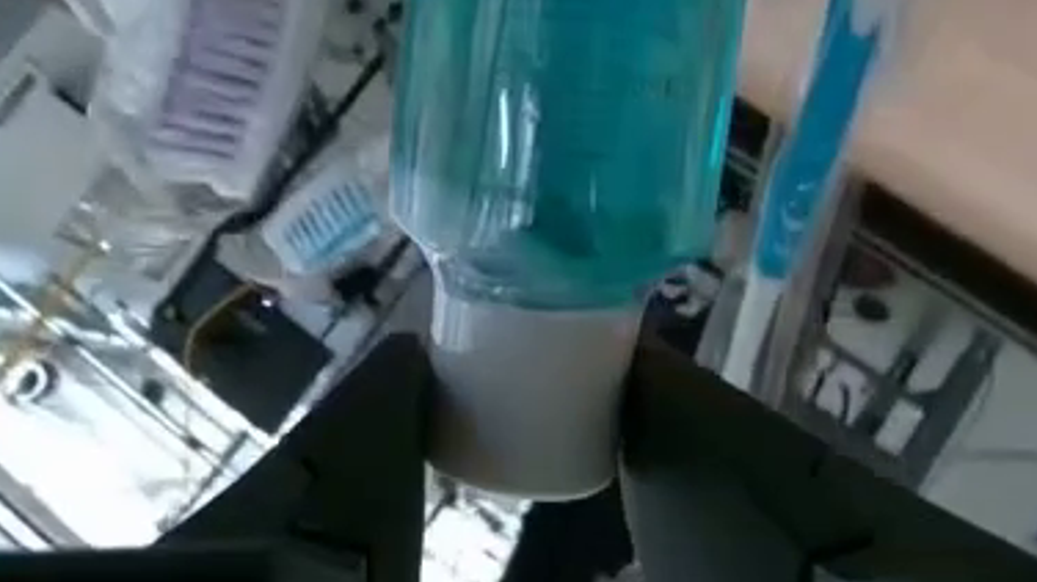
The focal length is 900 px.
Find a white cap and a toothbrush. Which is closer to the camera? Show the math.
White cap: pixel (528, 362), depth: about 8.8 cm
Toothbrush: pixel (809, 158), depth: about 14.9 cm
Comparison: 8.8 < 14.9
Answer: white cap
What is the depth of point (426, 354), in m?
0.099
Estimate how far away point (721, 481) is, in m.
0.073
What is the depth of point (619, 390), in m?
0.093
